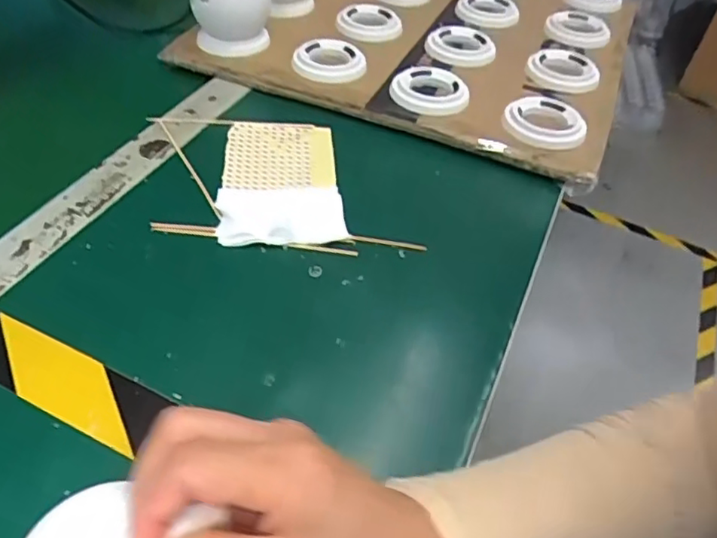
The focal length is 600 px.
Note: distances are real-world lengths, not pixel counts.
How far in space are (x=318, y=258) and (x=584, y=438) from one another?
202mm

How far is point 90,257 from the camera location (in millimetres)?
404

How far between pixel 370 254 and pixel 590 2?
0.61 meters

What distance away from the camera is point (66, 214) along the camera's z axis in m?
0.43

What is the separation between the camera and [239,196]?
0.46m

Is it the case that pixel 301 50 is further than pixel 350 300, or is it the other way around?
pixel 301 50

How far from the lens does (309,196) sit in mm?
454

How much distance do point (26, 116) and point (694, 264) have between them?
1992 millimetres

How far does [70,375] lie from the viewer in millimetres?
334

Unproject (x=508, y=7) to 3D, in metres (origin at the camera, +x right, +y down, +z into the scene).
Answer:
(0.192, -0.338, 0.795)

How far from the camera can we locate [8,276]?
38.4 centimetres

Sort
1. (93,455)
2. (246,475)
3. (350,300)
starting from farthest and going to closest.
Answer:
(350,300)
(93,455)
(246,475)

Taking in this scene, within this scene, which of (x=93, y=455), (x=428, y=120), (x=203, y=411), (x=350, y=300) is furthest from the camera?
(x=428, y=120)

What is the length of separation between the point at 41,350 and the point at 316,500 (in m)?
0.23

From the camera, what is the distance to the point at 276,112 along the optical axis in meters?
0.60

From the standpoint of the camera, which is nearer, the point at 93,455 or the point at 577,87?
the point at 93,455

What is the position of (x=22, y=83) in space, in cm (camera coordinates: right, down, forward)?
(-40.9, -22.6, 70.5)

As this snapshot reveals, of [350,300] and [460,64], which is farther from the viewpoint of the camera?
[460,64]

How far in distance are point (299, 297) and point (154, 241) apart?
0.371ft

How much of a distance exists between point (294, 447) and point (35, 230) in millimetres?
312

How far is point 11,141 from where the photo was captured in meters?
0.76

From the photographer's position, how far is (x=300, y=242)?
16.86 inches

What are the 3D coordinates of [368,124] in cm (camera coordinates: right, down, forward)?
(0.9, -13.5, 56.4)
